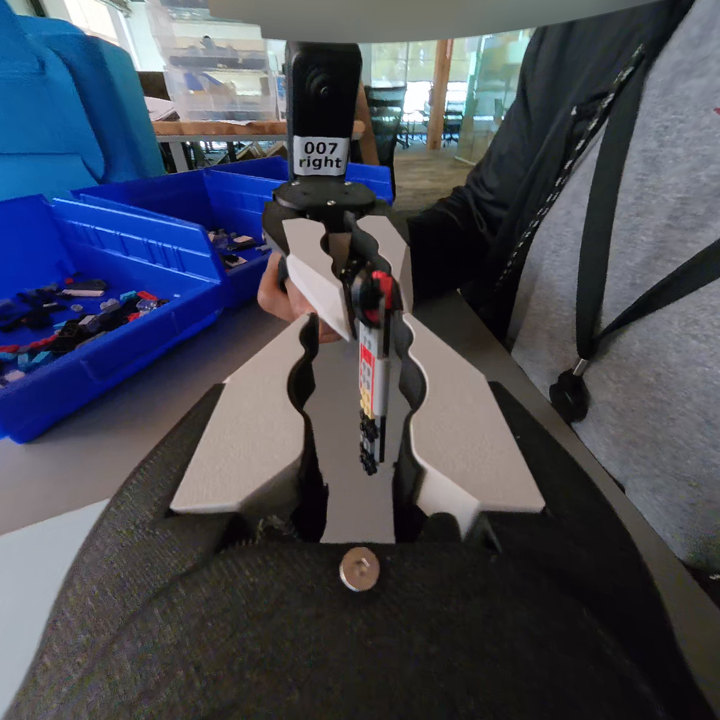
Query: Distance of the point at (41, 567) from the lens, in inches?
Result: 6.9 in
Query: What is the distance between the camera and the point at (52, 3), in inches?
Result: 183.8 in
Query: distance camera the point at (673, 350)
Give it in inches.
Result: 7.0 in
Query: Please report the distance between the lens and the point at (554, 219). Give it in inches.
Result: 10.0 in
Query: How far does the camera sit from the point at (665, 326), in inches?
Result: 7.1 in
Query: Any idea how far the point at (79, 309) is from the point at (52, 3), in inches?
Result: 317.4 in
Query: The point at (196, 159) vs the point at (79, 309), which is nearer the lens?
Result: the point at (79, 309)
